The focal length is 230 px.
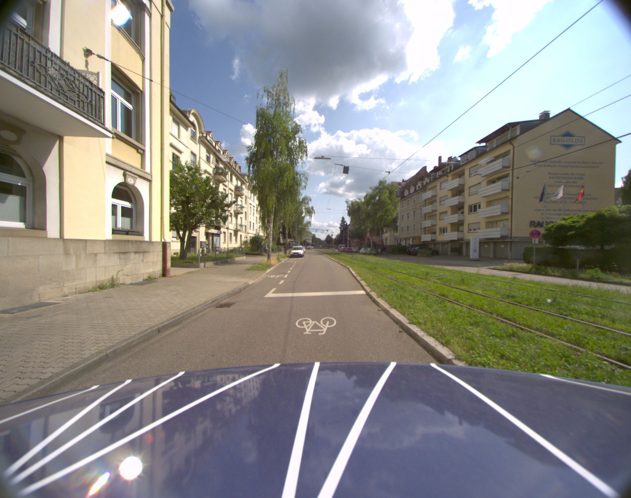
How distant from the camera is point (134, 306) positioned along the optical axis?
5.85 meters

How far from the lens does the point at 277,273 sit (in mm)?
14190

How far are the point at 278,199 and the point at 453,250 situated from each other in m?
33.4

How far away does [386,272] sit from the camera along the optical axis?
509 inches

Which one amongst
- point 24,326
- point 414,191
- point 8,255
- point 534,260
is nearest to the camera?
point 24,326

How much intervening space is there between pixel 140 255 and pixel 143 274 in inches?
29.7

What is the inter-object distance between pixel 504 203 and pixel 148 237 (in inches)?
1464

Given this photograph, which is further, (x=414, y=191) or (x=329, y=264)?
(x=414, y=191)

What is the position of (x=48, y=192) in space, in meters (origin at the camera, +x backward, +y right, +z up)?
(-5.65, -6.60, 1.41)

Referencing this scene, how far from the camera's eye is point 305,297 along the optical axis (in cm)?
739

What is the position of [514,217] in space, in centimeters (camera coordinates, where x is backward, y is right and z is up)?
(-2662, 2375, 374)

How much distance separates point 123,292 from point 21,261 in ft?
8.38

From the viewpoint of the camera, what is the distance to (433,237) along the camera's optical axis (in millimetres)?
42795

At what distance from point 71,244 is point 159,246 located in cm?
351

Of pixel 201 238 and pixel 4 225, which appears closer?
pixel 4 225

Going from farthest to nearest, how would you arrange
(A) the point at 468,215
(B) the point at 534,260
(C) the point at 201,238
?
(A) the point at 468,215, (C) the point at 201,238, (B) the point at 534,260

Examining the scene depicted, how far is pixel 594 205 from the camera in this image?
2679cm

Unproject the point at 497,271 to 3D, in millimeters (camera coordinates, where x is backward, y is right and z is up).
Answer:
(-16758, 13658, -1688)

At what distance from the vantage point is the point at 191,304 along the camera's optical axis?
6365mm

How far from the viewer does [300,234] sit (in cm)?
7213

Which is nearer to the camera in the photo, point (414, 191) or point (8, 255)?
point (8, 255)

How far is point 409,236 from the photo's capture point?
54520mm

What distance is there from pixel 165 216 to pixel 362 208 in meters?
45.6
